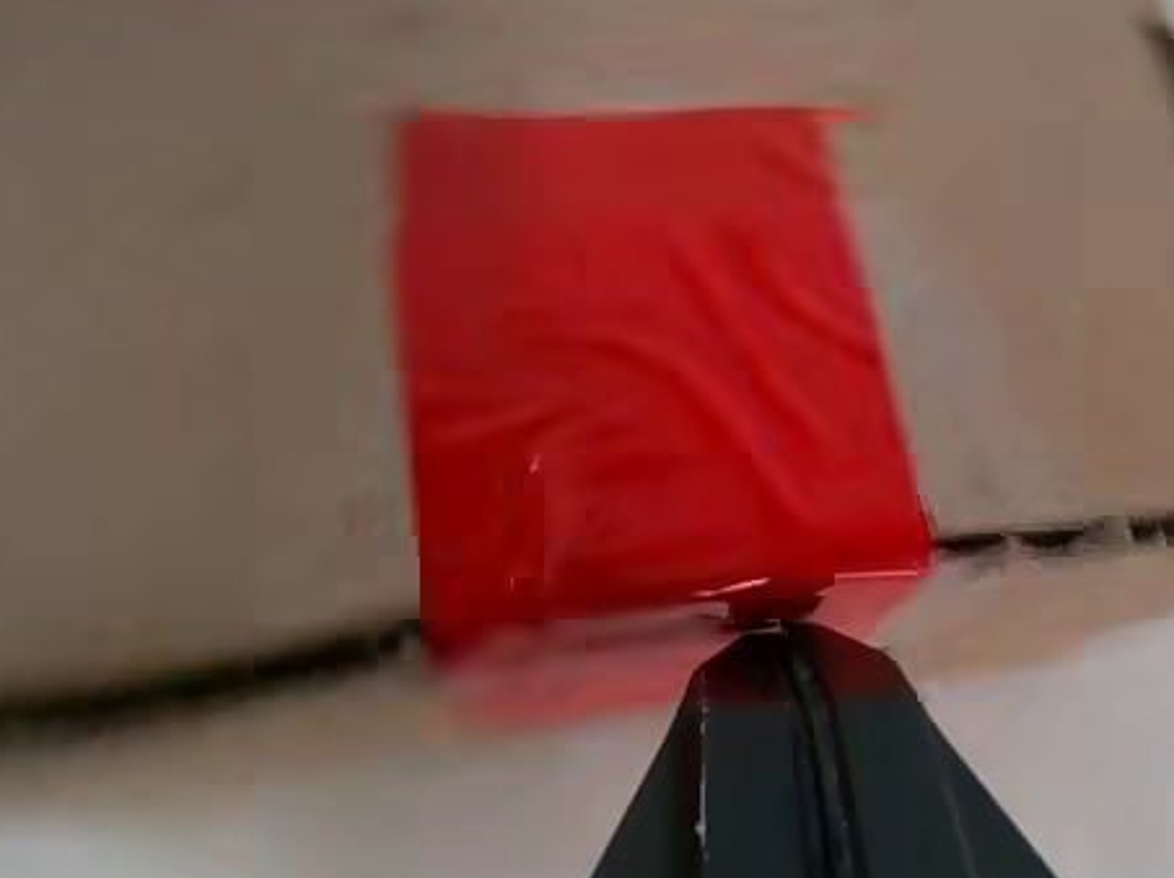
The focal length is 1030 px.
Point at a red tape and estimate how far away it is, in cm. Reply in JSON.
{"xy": [636, 345], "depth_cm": 8.8}
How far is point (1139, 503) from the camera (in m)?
0.099
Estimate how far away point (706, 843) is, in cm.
6.4
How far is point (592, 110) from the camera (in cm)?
10.1
